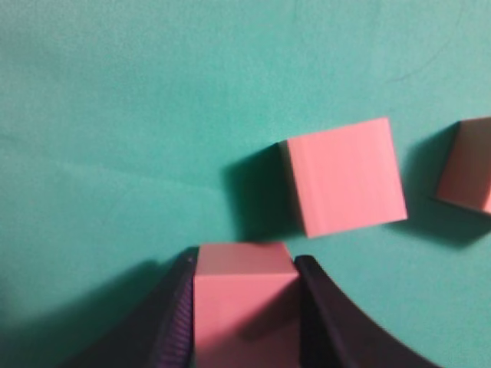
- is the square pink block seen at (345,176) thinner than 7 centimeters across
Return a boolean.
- true
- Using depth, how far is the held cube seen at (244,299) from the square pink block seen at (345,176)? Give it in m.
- around 0.045 meters
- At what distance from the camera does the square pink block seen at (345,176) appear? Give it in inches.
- around 4.3 inches
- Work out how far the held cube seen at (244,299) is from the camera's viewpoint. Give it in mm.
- around 102 millimeters
